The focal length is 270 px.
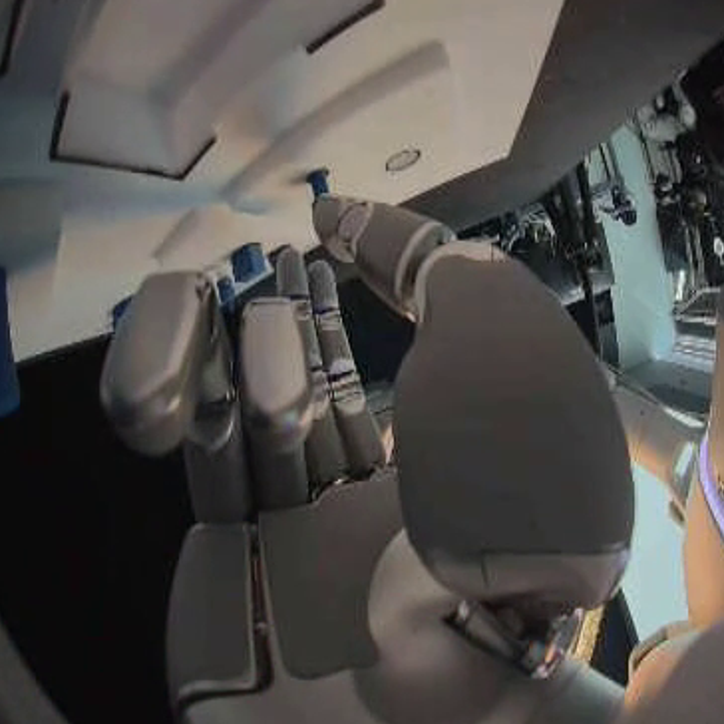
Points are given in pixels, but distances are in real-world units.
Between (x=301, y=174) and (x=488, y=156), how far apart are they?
0.156 metres

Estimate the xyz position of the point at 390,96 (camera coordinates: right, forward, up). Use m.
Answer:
(0.009, 0.082, 0.081)

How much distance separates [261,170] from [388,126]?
0.193ft

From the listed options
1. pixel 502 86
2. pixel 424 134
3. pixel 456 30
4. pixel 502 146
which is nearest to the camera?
pixel 456 30

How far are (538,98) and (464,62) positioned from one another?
0.085 m

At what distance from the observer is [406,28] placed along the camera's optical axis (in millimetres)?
53

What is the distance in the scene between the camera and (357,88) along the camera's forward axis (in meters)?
0.074

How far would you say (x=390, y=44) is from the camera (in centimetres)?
5.8

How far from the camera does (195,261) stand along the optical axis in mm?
158

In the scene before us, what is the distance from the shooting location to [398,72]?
7.1 cm

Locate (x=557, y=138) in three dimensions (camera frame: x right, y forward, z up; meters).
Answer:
(0.180, 0.170, 0.164)

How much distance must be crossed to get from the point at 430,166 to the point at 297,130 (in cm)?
11.1

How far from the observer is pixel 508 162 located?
205 mm

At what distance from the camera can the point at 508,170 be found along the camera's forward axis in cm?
23.1

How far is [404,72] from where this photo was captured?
7.1cm

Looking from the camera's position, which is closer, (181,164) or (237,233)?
(181,164)

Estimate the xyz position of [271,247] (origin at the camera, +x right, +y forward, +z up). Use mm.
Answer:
(-73, 198, 70)

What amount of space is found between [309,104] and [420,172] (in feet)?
0.377

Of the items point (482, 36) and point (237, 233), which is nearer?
point (482, 36)

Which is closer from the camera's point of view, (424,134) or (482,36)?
(482,36)

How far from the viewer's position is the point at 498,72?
0.078 m

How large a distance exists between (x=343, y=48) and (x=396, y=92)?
1.28 inches

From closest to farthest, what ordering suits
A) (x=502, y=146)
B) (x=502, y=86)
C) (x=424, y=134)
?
(x=502, y=86), (x=424, y=134), (x=502, y=146)
